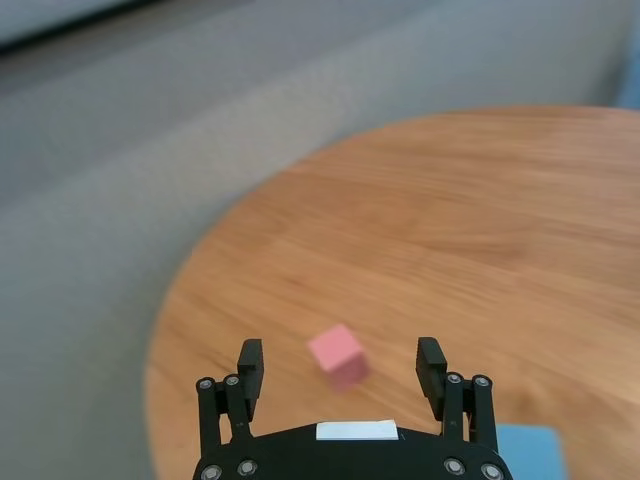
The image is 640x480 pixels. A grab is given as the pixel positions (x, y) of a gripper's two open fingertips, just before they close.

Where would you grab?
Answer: [[311, 384], [371, 347]]

